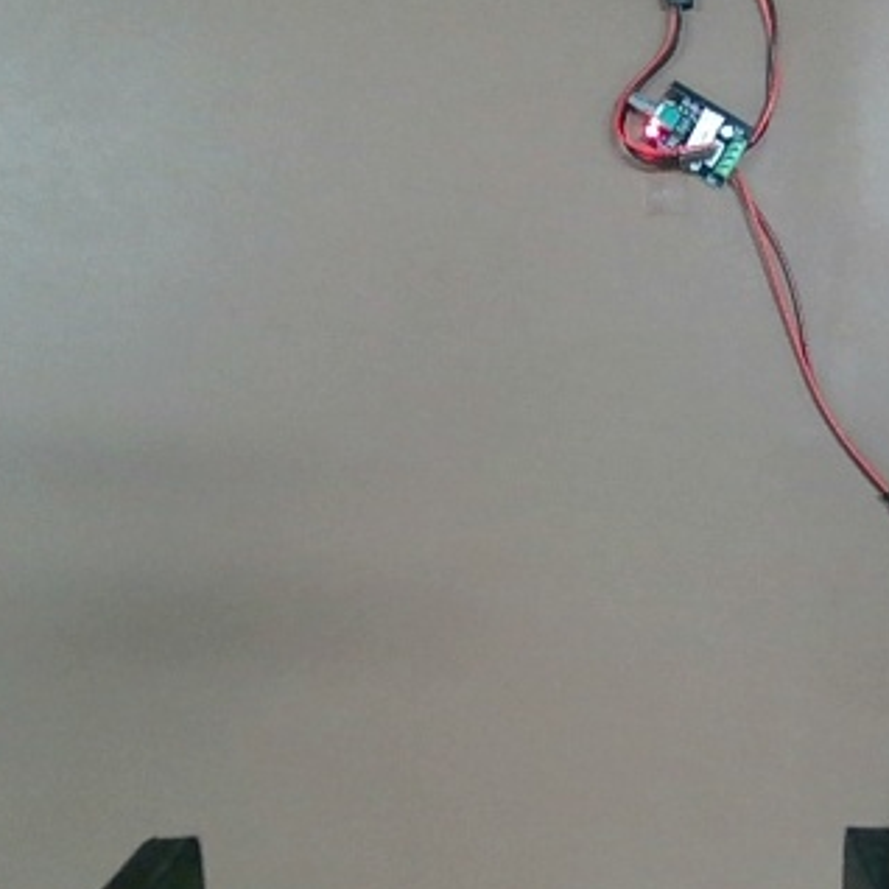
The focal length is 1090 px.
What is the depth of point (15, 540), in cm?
58.4
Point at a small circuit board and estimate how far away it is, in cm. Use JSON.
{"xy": [686, 127], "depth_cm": 55.2}
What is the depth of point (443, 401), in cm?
57.9
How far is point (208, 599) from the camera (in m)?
0.590
